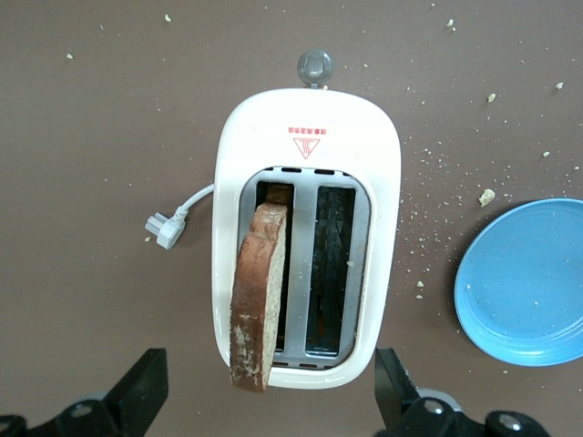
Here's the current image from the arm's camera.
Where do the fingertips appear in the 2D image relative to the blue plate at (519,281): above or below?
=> Below
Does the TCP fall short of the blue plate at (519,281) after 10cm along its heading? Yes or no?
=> Yes
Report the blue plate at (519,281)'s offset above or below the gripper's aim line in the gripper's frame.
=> Down by 2.8cm
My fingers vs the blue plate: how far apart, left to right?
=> Right by 27.2cm
